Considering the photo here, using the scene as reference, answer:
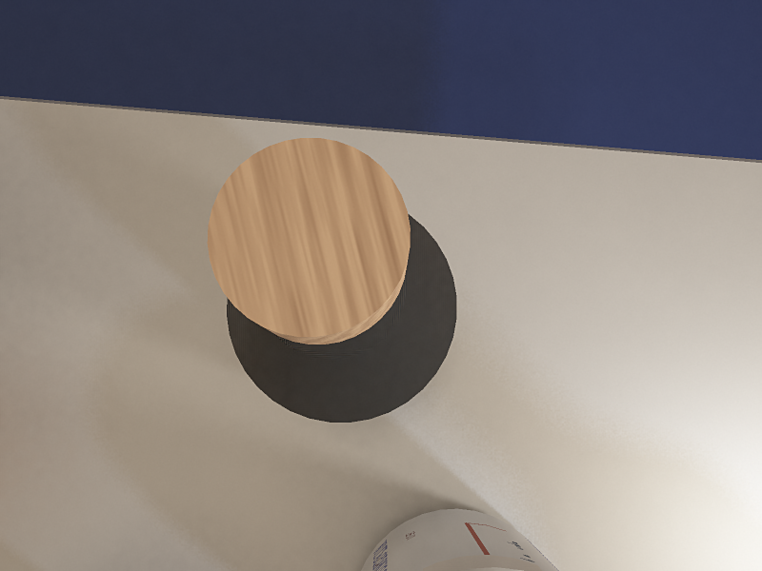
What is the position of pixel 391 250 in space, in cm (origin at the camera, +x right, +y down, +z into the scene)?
(0.2, -0.5, 12.1)

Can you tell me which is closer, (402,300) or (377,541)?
(402,300)

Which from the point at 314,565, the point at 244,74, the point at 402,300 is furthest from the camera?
the point at 244,74

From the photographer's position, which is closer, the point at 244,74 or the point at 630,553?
the point at 630,553

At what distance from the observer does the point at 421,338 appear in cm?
19.0

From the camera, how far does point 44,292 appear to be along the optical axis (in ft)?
1.159

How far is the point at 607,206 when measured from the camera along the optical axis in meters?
0.357

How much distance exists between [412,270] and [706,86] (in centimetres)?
101.0

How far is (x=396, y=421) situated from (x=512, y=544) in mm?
93

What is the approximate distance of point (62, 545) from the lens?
33.9 cm

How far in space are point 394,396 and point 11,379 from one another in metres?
0.218

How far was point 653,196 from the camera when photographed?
0.358 m

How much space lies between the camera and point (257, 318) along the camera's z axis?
0.119 m

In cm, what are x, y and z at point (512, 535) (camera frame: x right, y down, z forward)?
(4.7, 8.9, 29.3)

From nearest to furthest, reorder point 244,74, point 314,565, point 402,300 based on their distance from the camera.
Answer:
1. point 402,300
2. point 314,565
3. point 244,74

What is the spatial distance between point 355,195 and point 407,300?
56mm

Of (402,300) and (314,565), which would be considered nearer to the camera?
(402,300)

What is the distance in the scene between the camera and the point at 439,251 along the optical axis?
21.2 centimetres

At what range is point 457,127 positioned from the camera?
1058 millimetres

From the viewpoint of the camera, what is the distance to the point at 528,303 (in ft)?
1.154

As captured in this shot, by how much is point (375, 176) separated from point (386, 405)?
0.309ft

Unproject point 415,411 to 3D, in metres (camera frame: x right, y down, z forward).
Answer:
(0.015, 0.053, 0.346)
